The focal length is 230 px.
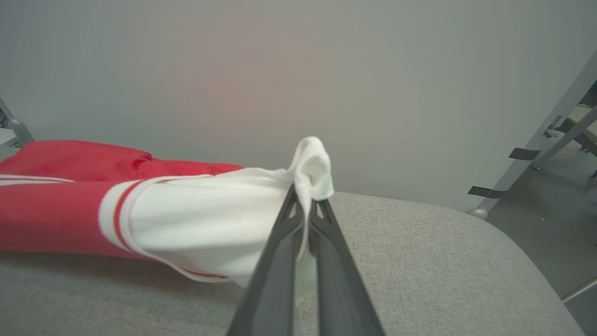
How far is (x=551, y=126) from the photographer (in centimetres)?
33.8

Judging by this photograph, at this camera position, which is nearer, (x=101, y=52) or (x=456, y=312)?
(x=456, y=312)

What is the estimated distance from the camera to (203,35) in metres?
0.348

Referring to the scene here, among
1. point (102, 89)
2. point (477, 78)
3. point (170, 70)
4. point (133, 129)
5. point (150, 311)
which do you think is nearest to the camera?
point (150, 311)

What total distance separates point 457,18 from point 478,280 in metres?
0.307

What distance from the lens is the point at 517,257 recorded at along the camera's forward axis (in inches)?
9.95

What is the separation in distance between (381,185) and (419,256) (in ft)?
0.812

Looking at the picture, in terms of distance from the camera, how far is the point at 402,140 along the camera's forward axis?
1.302ft

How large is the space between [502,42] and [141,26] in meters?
0.526

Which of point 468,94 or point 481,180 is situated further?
point 481,180

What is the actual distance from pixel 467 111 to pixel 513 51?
0.306 ft

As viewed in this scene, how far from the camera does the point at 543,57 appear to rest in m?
0.286

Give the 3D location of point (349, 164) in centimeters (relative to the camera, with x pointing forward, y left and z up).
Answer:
(44.7, -10.0, 0.5)

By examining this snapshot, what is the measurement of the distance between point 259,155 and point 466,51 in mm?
375

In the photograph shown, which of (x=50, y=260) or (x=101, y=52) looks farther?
(x=101, y=52)

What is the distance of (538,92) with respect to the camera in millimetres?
313

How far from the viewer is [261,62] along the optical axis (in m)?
0.357

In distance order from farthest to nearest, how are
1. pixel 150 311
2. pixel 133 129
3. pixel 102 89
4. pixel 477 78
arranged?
1. pixel 133 129
2. pixel 102 89
3. pixel 477 78
4. pixel 150 311

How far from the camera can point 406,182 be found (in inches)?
17.66

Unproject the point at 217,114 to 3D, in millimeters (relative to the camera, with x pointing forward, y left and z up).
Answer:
(431, 151, 100)

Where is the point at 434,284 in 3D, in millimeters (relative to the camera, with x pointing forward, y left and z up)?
(204, -124, -106)

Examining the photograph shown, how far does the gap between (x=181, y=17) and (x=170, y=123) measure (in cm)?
20.4

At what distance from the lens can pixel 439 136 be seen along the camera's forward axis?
380mm
